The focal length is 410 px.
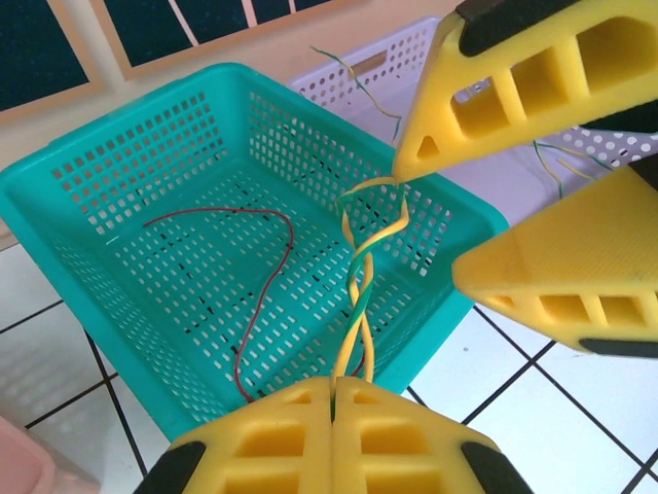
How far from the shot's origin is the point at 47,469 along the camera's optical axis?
8.88 inches

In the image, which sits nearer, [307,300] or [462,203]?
[462,203]

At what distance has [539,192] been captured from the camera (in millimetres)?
456

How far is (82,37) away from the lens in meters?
0.373

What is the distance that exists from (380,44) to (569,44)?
491 mm

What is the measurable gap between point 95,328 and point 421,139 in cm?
24.1

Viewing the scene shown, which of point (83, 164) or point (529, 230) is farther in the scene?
point (83, 164)

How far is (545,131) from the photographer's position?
78 millimetres

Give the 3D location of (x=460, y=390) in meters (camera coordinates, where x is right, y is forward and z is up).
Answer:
(0.109, 0.331, -0.115)

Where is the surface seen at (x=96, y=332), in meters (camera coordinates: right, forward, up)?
(-0.143, 0.249, -0.052)

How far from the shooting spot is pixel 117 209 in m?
0.412

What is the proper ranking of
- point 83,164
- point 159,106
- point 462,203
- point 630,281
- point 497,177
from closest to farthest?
point 630,281, point 462,203, point 83,164, point 159,106, point 497,177

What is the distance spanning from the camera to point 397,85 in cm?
56.6

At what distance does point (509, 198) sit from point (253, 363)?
0.326 metres

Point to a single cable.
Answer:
[249, 211]

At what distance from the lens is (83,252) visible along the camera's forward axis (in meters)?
0.375

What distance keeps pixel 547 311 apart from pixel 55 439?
1.187ft

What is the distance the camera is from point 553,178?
468mm
